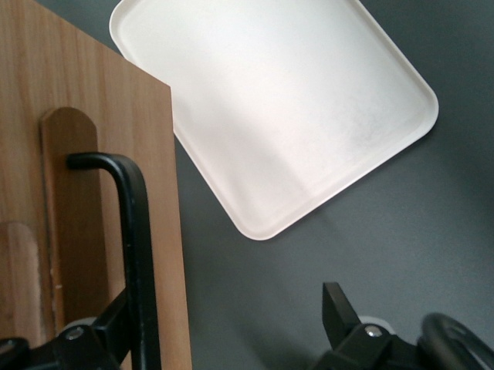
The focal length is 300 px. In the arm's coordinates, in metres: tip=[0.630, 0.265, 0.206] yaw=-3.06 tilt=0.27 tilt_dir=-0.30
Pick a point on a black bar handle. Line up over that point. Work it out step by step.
Black bar handle: pixel (135, 231)
Where the gripper would land: (289, 222)
Error right in the image: about -0.027 m
Error up in the image: about 0.036 m (measured in the arm's xy plane; from this camera angle, the point appears below the landing spot)
Image right, in the arm's axes = (cos(yaw), sin(yaw)) = (cos(-3.06), sin(-3.06)) = (-0.997, -0.082)
Image up, in the arm's axes = (-sin(yaw), cos(yaw)) = (0.082, -0.997)
Move = error right * image right + error up * image up = -0.027 * (-0.997, -0.082) + 0.036 * (0.082, -0.997) = (0.030, -0.034) m
Goal = tip + move = (0.630, 0.265) + (0.030, -0.034) = (0.660, 0.231) m
Distance to move = sqrt(0.030^2 + (-0.034)^2) = 0.045 m
Lined up before moving (within 0.02 m)? 0.045 >= 0.02, so no
